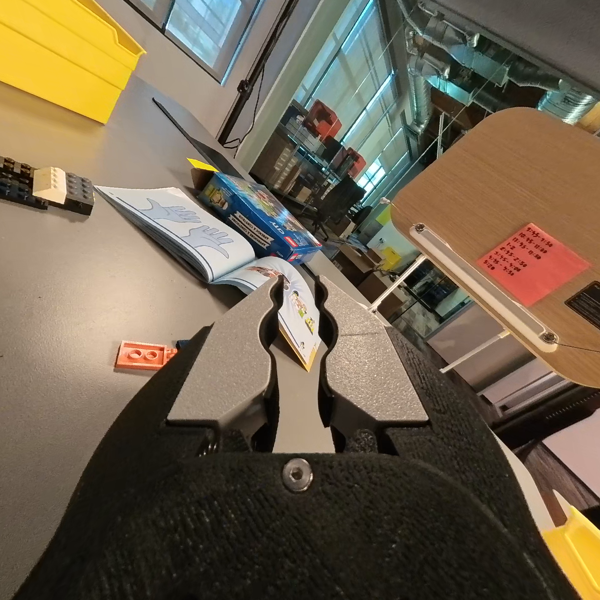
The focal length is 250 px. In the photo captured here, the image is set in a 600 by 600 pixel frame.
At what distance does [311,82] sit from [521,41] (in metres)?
2.560

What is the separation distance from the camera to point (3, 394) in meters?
0.102

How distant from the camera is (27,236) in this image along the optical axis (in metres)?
0.155

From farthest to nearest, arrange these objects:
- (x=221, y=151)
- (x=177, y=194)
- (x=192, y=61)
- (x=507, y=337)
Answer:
(x=507, y=337) → (x=192, y=61) → (x=221, y=151) → (x=177, y=194)

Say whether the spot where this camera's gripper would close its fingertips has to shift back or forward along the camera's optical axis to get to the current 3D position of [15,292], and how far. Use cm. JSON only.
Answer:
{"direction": "back", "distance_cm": 2.3}

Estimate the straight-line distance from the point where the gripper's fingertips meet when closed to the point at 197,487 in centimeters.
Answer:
11.8

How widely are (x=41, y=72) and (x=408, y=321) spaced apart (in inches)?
170.17

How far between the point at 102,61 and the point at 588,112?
4496 mm

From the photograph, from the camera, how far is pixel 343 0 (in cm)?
264.6

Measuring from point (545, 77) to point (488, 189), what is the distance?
366.8 centimetres

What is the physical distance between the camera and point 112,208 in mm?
226

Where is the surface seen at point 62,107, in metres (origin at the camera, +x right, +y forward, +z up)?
(-0.276, 0.292, 0.223)

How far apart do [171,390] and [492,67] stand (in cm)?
420.4

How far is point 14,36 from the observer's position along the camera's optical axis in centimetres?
23.1

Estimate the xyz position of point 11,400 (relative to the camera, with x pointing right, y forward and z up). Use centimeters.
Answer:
(-11.7, 10.2, -4.1)

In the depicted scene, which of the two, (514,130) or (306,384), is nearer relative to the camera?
(306,384)

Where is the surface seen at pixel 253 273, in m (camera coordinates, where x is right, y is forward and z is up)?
(-0.046, 0.249, 0.026)

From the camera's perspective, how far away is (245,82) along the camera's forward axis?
0.789 meters

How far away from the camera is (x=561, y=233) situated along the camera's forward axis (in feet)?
0.990

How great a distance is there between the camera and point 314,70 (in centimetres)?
352.8

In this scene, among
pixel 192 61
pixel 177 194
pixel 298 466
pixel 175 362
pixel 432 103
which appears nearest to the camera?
pixel 298 466

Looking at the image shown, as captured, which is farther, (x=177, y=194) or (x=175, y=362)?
(x=177, y=194)

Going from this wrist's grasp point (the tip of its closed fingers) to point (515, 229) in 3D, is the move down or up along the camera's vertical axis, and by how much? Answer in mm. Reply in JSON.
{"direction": "up", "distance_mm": 76}

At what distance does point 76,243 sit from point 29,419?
4.83 inches

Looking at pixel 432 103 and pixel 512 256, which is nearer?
pixel 512 256

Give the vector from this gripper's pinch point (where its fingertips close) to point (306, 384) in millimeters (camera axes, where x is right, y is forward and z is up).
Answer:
(6, 74, -90)

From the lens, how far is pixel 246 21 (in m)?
2.652
